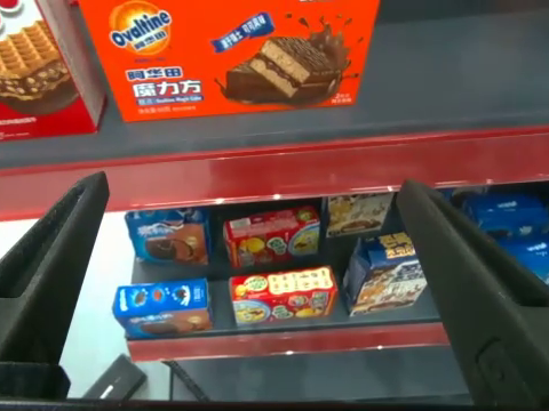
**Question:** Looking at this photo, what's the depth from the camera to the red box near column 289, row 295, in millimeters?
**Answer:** about 511 millimeters

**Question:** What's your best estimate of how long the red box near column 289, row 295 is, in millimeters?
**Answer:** about 143 millimeters

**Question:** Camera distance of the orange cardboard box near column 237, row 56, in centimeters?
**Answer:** about 22.8 centimeters

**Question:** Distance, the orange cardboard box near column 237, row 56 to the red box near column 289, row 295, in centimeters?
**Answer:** about 36.2 centimeters

